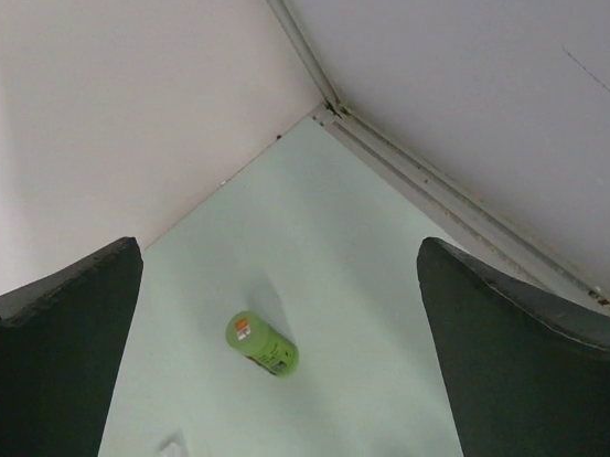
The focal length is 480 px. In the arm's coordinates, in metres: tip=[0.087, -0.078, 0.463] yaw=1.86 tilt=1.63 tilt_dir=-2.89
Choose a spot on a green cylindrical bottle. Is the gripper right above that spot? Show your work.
Green cylindrical bottle: pixel (252, 336)
Going straight down, the gripper lands: below the image
Error right in the image ≈ -0.232 m
Error up in the image ≈ 0.177 m
Image right, in the arm's axes = (cos(yaw), sin(yaw)) = (cos(1.86), sin(1.86)) = (-0.285, 0.958)
Image up, in the arm's axes = (-sin(yaw), cos(yaw)) = (-0.958, -0.285)
Move = error right × image right + error up × image up = -0.232 × (-0.285, 0.958) + 0.177 × (-0.958, -0.285) = (-0.103, -0.273) m
Target = tip + move = (0.087, -0.078) + (-0.103, -0.273) = (-0.016, -0.351) m
Distance to move = √((-0.103)² + (-0.273)²) = 0.292 m
Lined up (within 0.02 m)? 0.292 ≥ 0.02, so no
